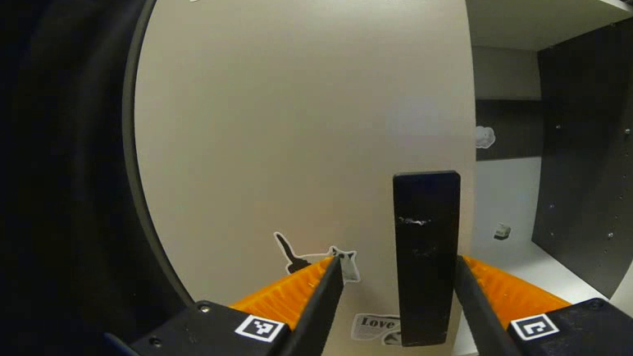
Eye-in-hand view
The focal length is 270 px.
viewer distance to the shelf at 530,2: 0.145 meters.
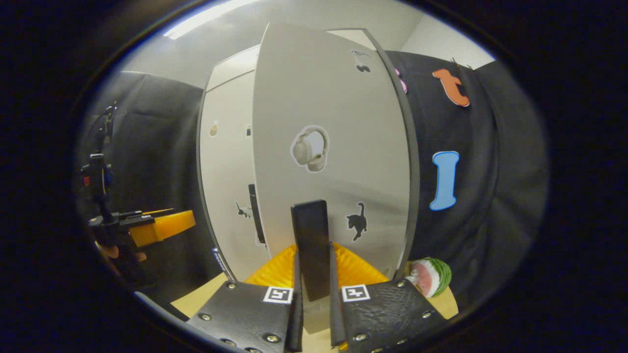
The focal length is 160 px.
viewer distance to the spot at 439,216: 0.494 meters.
